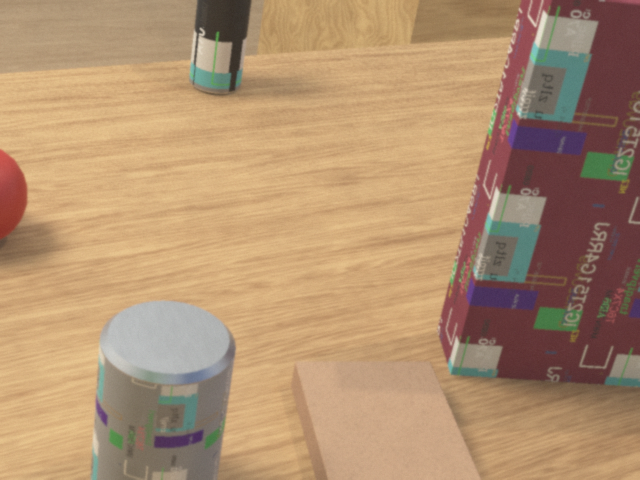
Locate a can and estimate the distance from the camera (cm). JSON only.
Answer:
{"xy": [161, 393], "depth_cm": 59.7}

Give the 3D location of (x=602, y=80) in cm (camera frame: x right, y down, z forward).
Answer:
(17.4, -9.8, 70.3)

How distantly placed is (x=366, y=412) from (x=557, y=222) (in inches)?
7.00

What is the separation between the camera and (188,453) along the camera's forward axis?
0.625 m

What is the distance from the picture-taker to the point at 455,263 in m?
0.827

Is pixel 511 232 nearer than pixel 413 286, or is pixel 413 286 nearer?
pixel 511 232

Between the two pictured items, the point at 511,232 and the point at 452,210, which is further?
the point at 452,210

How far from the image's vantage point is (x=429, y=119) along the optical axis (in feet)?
3.898

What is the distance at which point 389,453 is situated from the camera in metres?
0.702

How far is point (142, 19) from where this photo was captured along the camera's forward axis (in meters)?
3.182

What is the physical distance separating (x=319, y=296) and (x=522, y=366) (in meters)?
0.164

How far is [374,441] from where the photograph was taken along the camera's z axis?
2.326ft

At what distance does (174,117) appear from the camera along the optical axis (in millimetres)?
1100

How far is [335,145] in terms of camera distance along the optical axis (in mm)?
1103

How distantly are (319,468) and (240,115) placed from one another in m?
0.511

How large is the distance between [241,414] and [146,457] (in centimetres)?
13.3

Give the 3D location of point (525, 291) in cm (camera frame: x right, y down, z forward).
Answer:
(14.1, 3.5, 78.3)

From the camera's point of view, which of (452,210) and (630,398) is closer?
(630,398)
